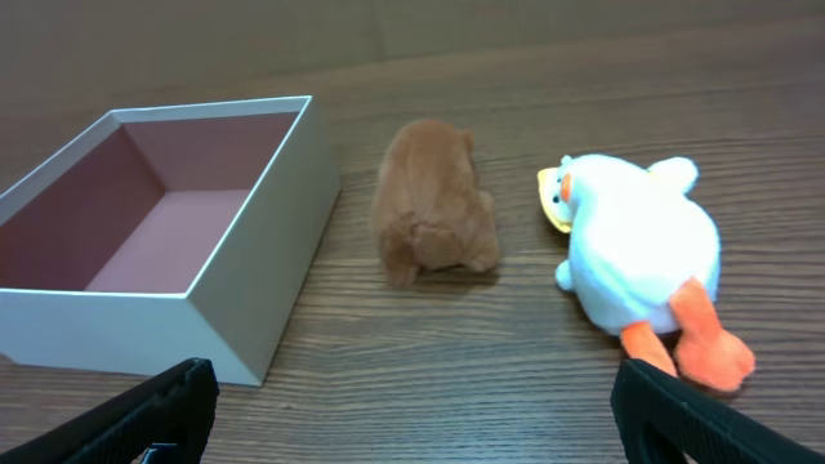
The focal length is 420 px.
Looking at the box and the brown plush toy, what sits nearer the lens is the brown plush toy.
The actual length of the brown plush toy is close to 10 cm.
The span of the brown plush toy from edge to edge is 7 cm.
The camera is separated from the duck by 21 cm.
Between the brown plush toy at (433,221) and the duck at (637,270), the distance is 11 cm.
